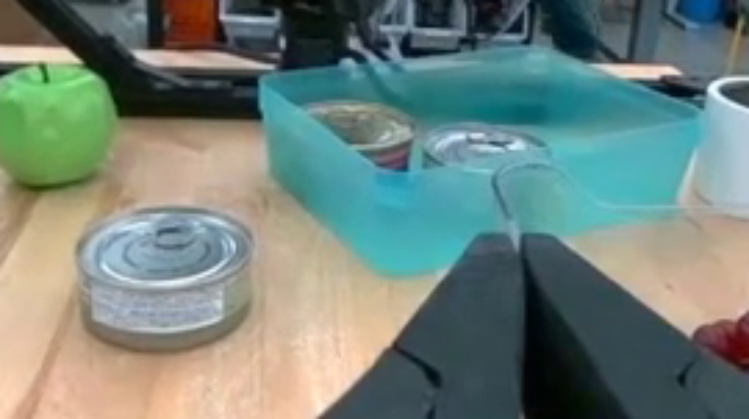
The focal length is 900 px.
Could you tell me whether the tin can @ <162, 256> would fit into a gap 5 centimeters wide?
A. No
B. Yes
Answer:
A
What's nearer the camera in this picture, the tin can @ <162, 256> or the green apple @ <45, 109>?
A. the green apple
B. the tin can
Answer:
B
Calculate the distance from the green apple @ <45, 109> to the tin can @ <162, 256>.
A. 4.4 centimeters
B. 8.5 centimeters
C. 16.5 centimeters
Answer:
C
